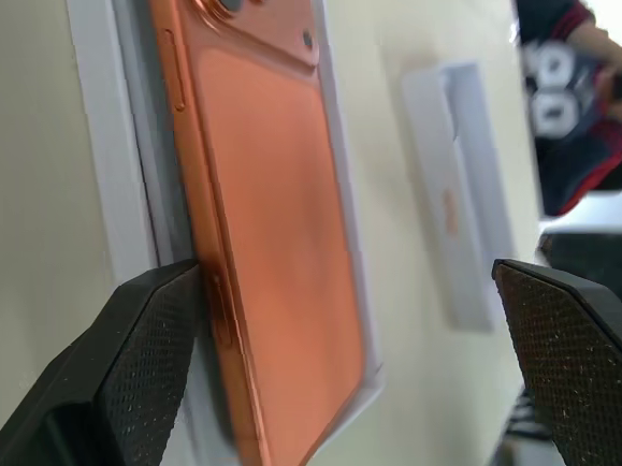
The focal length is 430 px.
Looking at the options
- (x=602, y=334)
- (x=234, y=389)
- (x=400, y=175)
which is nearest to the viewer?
(x=602, y=334)

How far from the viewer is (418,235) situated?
0.265 m

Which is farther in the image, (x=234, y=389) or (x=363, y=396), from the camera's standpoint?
(x=363, y=396)

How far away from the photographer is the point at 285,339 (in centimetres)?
11.0

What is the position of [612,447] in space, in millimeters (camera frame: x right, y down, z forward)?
(45, 32, 62)

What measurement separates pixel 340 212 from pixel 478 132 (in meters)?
0.224

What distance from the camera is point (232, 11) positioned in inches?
4.14

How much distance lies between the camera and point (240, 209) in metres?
0.100

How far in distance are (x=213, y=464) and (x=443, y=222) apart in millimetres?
222

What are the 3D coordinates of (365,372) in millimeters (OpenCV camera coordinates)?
(21, 53, 161)

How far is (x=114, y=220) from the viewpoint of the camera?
10.3 centimetres

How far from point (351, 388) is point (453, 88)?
10.31 inches

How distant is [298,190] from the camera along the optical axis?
12.9 cm

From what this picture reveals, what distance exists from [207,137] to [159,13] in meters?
0.028

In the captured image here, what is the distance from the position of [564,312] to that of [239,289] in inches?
2.56

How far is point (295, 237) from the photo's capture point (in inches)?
4.83

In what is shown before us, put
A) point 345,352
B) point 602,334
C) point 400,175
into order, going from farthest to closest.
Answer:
point 400,175 > point 345,352 > point 602,334

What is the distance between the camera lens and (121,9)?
0.097 m

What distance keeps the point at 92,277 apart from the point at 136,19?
0.201 feet

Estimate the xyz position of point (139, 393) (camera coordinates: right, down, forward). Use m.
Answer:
(-0.026, 0.025, 0.065)

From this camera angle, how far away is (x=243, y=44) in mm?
111

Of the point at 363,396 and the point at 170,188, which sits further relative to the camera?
the point at 363,396

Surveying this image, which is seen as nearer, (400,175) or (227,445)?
(227,445)
